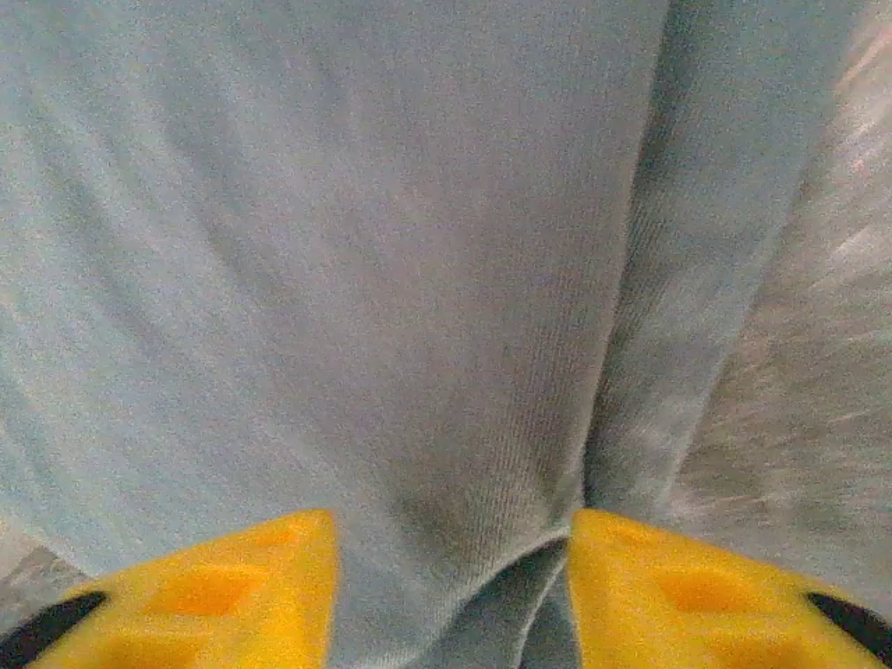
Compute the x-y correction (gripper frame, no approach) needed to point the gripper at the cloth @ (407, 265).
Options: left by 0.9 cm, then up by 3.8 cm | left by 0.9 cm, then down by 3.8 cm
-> left by 0.9 cm, then up by 3.8 cm
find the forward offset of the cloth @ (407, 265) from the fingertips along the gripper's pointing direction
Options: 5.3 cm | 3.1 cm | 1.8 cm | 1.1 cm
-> 3.1 cm
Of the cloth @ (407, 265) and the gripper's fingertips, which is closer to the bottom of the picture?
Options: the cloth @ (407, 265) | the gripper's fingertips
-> the gripper's fingertips
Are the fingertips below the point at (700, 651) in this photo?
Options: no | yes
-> no
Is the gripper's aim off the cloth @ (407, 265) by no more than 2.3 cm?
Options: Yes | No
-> No
